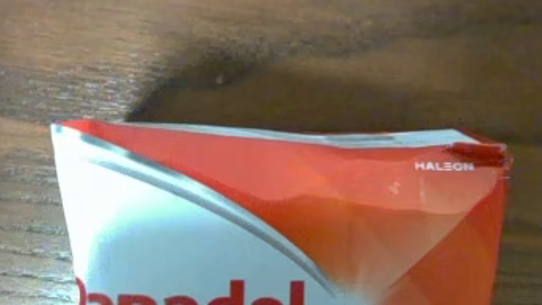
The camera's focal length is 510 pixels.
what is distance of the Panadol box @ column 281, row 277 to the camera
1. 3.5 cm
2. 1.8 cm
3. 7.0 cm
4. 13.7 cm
3.
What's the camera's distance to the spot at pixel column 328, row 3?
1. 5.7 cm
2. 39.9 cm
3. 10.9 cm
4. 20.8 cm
3.
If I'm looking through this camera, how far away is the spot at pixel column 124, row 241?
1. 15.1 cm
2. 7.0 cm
2.
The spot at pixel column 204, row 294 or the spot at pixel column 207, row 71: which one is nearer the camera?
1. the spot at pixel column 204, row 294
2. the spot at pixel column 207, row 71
1.
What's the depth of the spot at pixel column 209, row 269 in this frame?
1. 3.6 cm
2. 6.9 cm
2.
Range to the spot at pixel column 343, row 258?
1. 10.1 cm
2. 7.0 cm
2.
